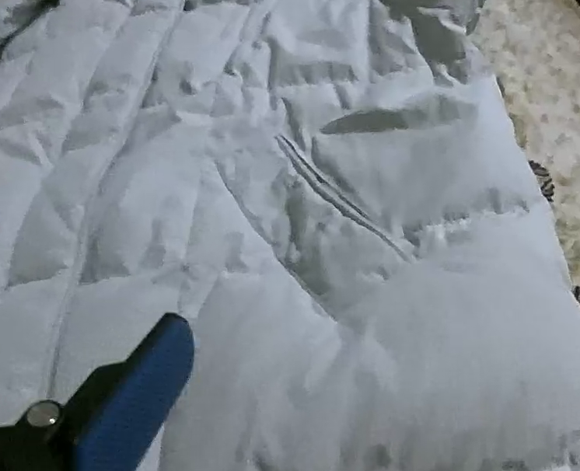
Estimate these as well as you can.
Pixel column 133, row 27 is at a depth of 389 millimeters.
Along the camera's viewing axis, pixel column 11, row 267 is 241 millimeters out.
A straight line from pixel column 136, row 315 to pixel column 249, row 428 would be 78 millimeters long.
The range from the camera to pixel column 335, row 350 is 185 millimeters.
